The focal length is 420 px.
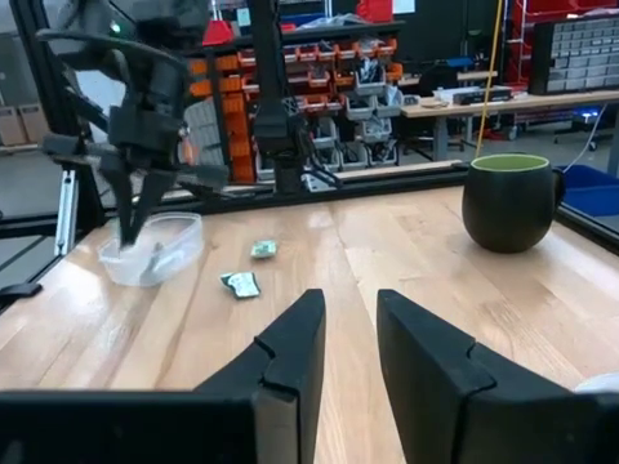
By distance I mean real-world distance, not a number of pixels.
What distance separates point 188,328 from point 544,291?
36.1 centimetres

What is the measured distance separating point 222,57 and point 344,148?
90.2 centimetres

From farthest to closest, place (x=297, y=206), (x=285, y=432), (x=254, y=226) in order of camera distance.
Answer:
(x=297, y=206) → (x=254, y=226) → (x=285, y=432)

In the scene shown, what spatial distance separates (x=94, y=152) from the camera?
0.410 m

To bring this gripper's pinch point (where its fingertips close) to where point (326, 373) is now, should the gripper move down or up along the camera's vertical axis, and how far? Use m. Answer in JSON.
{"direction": "down", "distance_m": 0.097}

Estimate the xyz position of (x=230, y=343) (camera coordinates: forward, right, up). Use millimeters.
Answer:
(393, -75, -105)

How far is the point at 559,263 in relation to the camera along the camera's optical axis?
469 mm

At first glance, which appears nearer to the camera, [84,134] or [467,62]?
[84,134]

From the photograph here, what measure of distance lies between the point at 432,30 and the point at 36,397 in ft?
15.240

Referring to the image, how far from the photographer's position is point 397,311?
3.56 inches

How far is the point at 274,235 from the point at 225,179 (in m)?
0.195

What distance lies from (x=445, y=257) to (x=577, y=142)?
4.101 metres

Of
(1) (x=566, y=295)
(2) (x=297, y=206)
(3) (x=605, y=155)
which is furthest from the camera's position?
(3) (x=605, y=155)

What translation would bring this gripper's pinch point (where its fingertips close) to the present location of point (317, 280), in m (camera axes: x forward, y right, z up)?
(0.379, 0.000, -0.037)

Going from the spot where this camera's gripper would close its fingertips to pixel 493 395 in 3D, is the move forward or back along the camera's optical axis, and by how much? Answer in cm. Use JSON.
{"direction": "back", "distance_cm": 5.2}

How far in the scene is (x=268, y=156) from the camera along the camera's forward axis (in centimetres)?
74.4

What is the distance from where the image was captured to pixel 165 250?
529 mm

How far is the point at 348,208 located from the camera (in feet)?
2.317

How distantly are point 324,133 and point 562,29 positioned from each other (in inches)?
58.56

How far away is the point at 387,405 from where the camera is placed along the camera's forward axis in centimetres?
30.7

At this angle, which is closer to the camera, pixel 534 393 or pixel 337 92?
pixel 534 393

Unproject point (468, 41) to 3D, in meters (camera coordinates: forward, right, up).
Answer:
(4.136, 1.573, 1.880)

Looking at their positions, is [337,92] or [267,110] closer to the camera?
[267,110]

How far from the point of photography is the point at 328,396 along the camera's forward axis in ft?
1.051

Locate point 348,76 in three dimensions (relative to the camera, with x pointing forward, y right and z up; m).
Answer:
(2.325, 0.217, 0.861)

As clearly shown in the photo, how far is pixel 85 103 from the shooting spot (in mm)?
677

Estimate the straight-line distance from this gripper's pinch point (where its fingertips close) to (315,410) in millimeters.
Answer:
32
